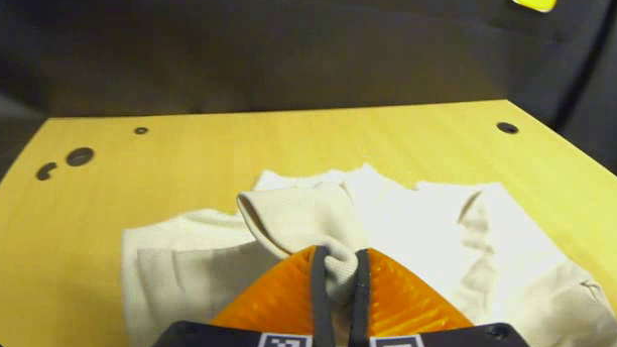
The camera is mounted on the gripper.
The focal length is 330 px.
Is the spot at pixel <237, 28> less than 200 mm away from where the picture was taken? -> no
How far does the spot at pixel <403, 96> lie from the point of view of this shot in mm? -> 614 mm
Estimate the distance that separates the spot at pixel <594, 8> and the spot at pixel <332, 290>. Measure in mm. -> 949 mm
